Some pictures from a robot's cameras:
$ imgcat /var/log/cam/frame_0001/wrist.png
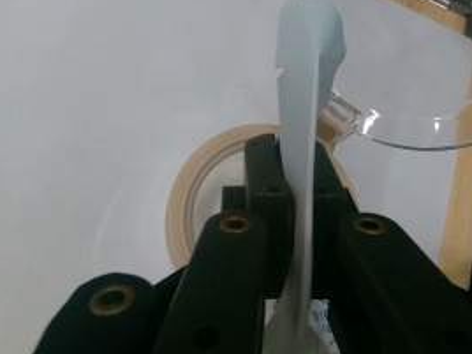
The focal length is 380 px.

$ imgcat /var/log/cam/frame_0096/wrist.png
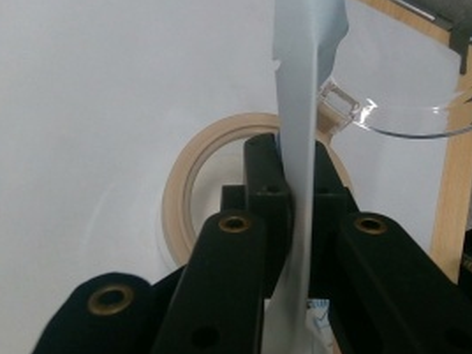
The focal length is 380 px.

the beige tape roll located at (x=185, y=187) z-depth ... 151 millimeters
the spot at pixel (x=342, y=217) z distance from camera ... 81 millimeters
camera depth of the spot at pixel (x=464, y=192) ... 304 millimeters
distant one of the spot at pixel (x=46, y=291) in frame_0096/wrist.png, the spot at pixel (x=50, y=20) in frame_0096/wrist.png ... the spot at pixel (x=50, y=20) in frame_0096/wrist.png
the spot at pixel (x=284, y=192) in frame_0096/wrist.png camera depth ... 88 millimeters
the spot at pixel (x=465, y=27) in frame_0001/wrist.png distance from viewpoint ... 321 millimeters
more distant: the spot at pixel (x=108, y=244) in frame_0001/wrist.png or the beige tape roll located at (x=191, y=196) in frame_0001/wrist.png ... the spot at pixel (x=108, y=244) in frame_0001/wrist.png
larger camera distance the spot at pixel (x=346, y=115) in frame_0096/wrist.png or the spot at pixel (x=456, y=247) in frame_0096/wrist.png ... the spot at pixel (x=456, y=247) in frame_0096/wrist.png
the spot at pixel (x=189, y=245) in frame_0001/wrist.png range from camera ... 146 millimeters
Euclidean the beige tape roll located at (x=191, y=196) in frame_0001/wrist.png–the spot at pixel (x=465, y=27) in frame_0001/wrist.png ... 309 millimeters
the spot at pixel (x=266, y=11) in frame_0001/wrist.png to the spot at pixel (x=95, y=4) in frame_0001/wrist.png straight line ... 120 millimeters
